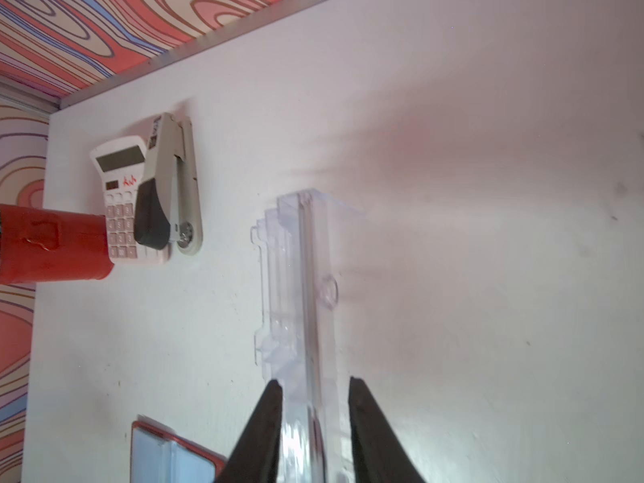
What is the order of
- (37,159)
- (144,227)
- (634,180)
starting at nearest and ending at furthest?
(634,180) < (144,227) < (37,159)

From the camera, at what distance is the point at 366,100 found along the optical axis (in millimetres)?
237

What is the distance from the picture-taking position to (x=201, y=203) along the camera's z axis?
0.316m

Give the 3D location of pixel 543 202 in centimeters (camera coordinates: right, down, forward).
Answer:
(14.1, -2.3, 17.7)

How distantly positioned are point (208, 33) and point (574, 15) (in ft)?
1.215

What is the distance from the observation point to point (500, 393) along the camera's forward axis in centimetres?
18.1

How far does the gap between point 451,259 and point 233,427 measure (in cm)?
26.1

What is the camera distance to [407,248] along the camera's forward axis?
21.2 centimetres

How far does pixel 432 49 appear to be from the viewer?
216mm

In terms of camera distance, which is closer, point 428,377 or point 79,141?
point 428,377

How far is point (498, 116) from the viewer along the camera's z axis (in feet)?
0.628

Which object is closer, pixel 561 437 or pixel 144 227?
pixel 561 437

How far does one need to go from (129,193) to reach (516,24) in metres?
0.416

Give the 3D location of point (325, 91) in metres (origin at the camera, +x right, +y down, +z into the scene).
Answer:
(0.002, -0.132, 0.255)

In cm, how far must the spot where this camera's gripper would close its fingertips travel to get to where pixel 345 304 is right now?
13.8

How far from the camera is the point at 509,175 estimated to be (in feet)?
0.610

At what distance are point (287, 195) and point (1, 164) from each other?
2.079 ft

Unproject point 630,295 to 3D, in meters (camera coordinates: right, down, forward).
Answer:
(0.174, 0.028, 0.158)

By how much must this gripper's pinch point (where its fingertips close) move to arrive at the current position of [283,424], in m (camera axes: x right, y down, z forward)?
(-0.022, 0.058, 0.076)

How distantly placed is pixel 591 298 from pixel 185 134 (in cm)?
39.3

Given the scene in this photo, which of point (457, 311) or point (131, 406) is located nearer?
point (457, 311)

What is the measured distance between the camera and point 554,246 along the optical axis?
17.3 centimetres

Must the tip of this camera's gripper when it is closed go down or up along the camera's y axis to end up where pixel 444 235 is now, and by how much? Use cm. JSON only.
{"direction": "up", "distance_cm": 5.5}

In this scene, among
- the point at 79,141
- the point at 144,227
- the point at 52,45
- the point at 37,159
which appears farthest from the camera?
the point at 37,159

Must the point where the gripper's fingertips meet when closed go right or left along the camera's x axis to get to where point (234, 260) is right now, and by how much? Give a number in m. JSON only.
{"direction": "left", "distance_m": 0.093}

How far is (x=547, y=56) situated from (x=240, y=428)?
0.382m

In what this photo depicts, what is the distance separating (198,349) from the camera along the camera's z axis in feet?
1.000
